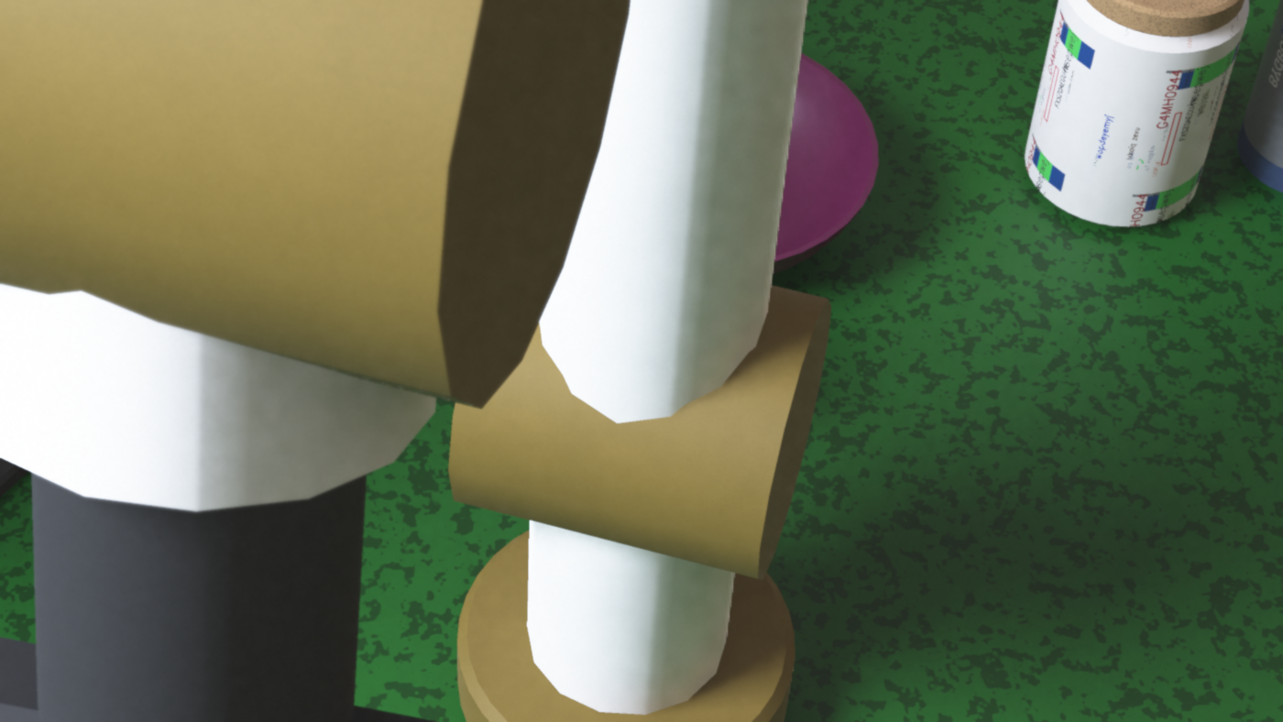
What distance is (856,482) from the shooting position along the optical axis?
1.098 meters

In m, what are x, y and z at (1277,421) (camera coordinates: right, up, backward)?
(0.299, -0.029, -1.135)

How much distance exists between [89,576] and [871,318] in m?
0.787

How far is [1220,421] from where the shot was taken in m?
1.134

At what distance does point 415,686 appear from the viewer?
1.010 meters

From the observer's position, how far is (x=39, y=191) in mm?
349

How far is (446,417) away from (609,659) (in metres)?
0.211

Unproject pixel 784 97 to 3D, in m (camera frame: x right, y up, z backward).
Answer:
(0.045, 0.082, -0.756)

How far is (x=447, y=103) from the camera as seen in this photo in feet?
1.073

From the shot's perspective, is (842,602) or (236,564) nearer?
(236,564)

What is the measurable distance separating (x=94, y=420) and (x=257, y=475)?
2.7 cm

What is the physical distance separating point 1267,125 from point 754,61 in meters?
0.574

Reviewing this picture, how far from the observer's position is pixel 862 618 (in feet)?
3.430

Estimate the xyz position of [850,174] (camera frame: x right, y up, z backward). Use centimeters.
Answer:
(10.3, 9.2, -119.4)

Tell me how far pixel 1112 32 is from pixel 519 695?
0.429m

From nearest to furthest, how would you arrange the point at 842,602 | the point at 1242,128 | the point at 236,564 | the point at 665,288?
the point at 236,564 < the point at 665,288 < the point at 842,602 < the point at 1242,128

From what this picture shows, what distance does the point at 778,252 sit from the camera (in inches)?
46.56

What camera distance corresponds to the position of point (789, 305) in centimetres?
85.7

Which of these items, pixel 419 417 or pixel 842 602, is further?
pixel 842 602

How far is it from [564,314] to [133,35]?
48.6 centimetres

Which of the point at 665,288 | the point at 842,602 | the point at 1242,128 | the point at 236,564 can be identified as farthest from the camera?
the point at 1242,128

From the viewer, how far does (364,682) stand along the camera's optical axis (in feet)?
3.316
